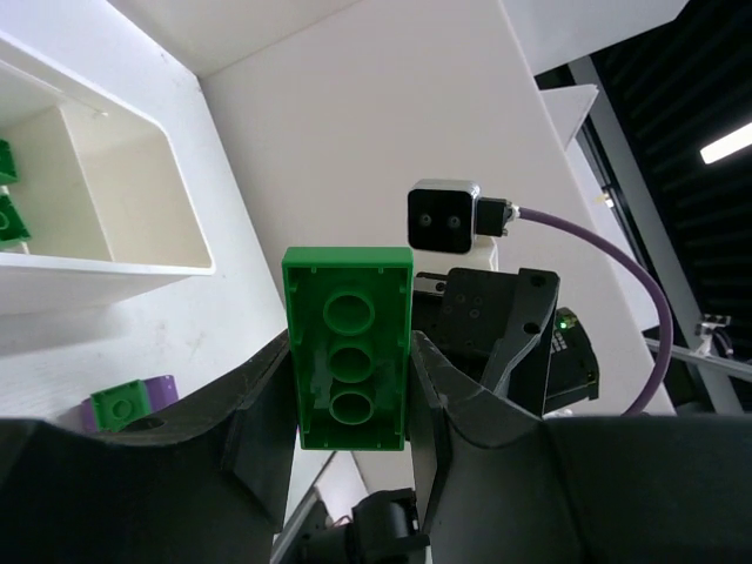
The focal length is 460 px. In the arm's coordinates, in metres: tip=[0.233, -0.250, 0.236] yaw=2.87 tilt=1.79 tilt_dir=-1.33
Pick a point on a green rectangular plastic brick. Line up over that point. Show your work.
Green rectangular plastic brick: at (348, 294)
Spot straight below the gripper: left of the picture
Gap right in the picture ≈ -0.024 m (as if seen from straight overhead; perspective puts the point's pixel right of the landing spot)
Gap up in the picture ≈ -0.027 m
Picture right, in the arm's axes = (cos(yaw), sin(yaw)) = (cos(2.87), sin(2.87)) = (-0.963, 0.268)
Picture up, in the arm's axes = (-sin(yaw), cos(yaw)) = (-0.268, -0.963)
Move = gap right * picture right + gap up * picture up = -0.024 * (-0.963, 0.268) + (-0.027) * (-0.268, -0.963) = (0.030, 0.020) m
New position = tip + move = (0.233, -0.250) + (0.030, 0.020) = (0.263, -0.230) m
Distance to move = sqrt(0.030^2 + 0.020^2) = 0.036 m
Already lined up (within 0.02 m)? 0.036 >= 0.02, so no
